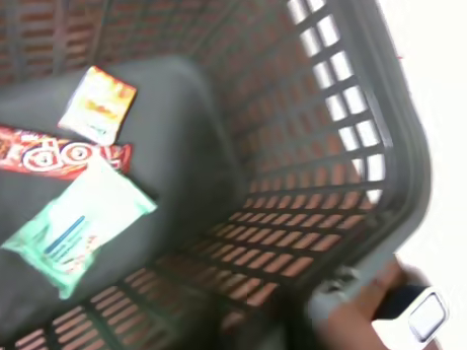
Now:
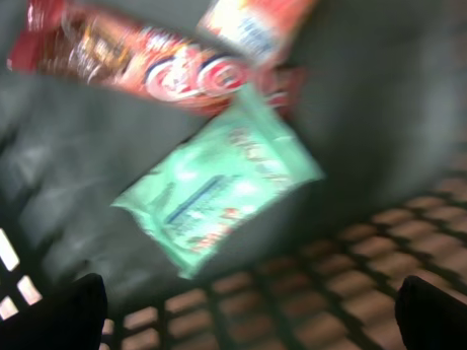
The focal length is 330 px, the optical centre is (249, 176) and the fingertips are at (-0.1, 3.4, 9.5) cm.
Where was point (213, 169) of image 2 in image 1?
[78, 212]
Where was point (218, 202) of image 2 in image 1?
[84, 233]
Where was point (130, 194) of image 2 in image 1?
[15, 235]
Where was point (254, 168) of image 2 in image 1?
[108, 207]
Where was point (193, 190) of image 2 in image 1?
[66, 227]
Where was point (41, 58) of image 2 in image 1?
out of view
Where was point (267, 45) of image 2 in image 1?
[103, 132]
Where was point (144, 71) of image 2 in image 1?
[20, 155]
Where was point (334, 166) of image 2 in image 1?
[169, 201]
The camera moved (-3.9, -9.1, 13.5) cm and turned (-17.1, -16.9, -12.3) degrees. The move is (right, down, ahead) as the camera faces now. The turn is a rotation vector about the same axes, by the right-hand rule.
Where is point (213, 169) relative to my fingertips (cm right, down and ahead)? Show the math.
Match in image 1: (78, 212)
Lens distortion: small
With the camera's turn undone = (78, 212) rotated by (17.1, 16.9, 12.3) degrees = (192, 89)
Parallax in y = 89 - 169 = -80 px
Pixels from centre = 89 - 176 = -87 px
Depth = (focal length * move down - pixels from centre * move ahead) / parallax = (330 * (-9.1) - (-87) * 13.5) / (-80) = (-3003 - (-1174.5)) / (-80) = -1828.5 / (-80) = 22.9 cm
Right of the camera = (x - centre x) * depth / focal length = (213 - 249) * 22.9 / 330 = -2.5 cm
Down from the camera = (y - centre y) * depth / focal length = (169 - 176) * 22.9 / 330 = -0.5 cm
From the fingertips = (right, down, depth) - fingertips = (-2.5, -0.5, 22.9) - (-0.1, 3.4, 9.5) = (-2.4, -3.9, 13.4) cm
Is that point where the fingertips would close? no
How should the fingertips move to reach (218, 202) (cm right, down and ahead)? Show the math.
Match in image 1: (84, 233)
Lens distortion: small
With the camera's turn undone = (84, 233) rotated by (17.1, 16.9, 12.3) degrees = (195, 110)
Parallax in y = 110 - 202 = -92 px
Pixels from centre = 110 - 176 = -66 px
Depth = (focal length * move down - pixels from centre * move ahead) / parallax = (330 * (-9.1) - (-66) * 13.5) / (-92) = (-3003 - (-891)) / (-92) = -2112 / (-92) = 23.0 cm
Right of the camera = (x - centre x) * depth / focal length = (218 - 249) * 23.0 / 330 = -2.2 cm
Down from the camera = (y - centre y) * depth / focal length = (202 - 176) * 23.0 / 330 = 1.8 cm
From the fingertips = (right, down, depth) - fingertips = (-2.2, 1.8, 23.0) - (-0.1, 3.4, 9.5) = (-2.1, -1.6, 13.5) cm
Is that point where the fingertips would close? no
